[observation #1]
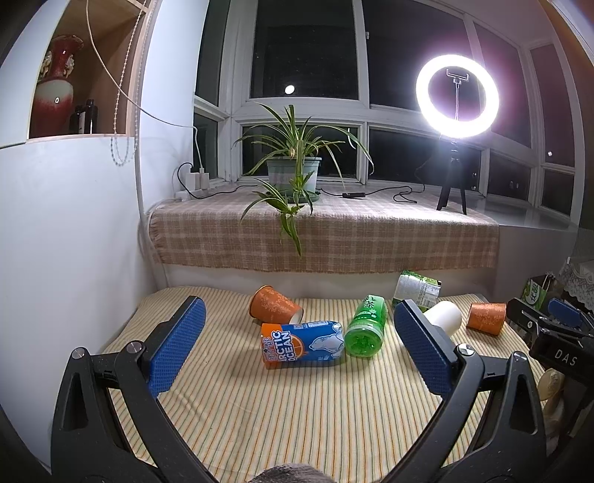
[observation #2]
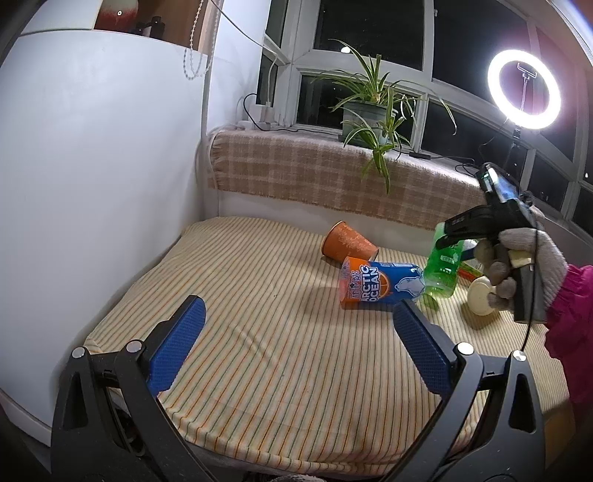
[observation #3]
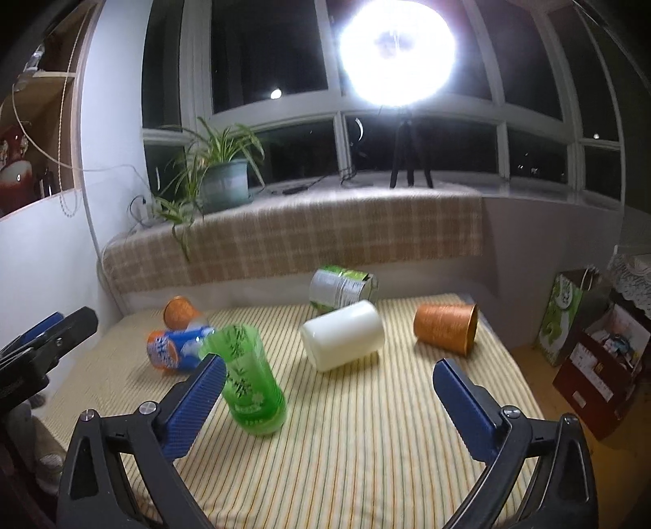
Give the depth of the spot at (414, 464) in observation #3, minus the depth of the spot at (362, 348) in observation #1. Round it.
-6 inches
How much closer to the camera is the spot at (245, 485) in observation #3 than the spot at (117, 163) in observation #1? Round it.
8 inches
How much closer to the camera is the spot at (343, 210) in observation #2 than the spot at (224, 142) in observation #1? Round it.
24 inches
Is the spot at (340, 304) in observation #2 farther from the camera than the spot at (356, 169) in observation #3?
No
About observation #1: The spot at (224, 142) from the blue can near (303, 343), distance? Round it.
42 inches
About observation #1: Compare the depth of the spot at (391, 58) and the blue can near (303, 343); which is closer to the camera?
The blue can near (303, 343)
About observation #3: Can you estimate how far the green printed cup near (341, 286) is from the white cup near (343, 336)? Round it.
4 inches
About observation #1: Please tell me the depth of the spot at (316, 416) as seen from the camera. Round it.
9 inches
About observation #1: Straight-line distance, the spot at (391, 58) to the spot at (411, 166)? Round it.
26 inches
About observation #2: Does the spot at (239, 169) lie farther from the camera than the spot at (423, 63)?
No
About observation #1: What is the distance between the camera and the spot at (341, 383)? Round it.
11 inches
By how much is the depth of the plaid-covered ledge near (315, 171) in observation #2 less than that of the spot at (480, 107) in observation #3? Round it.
17 inches
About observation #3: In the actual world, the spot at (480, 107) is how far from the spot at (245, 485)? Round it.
63 inches
